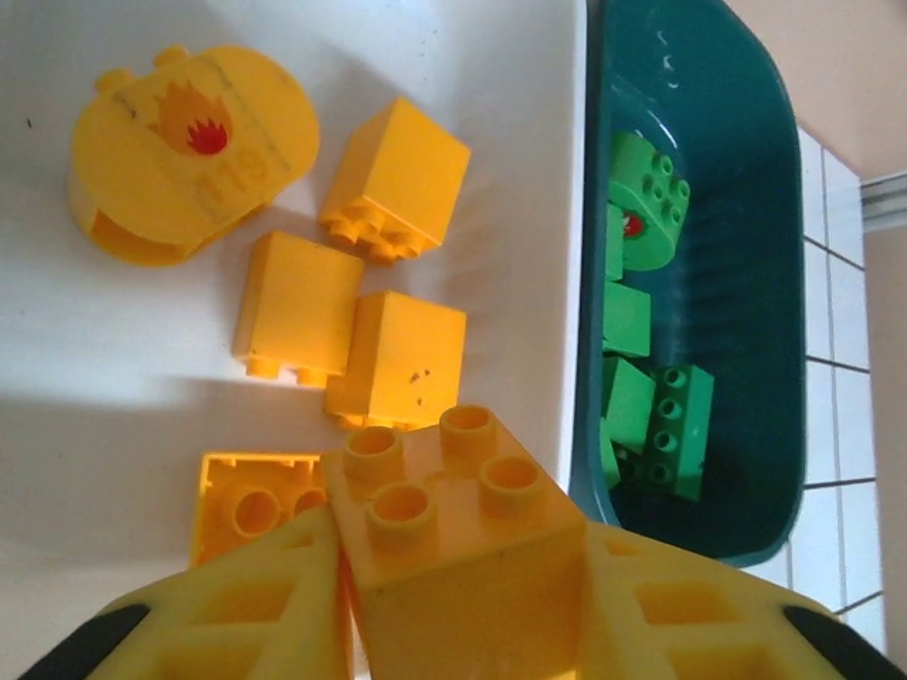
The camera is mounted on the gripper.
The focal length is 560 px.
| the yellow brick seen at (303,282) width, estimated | 3.3 cm |
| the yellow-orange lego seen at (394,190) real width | 4.0 cm |
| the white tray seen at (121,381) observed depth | 15.0 cm |
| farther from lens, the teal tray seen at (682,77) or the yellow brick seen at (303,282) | the teal tray |
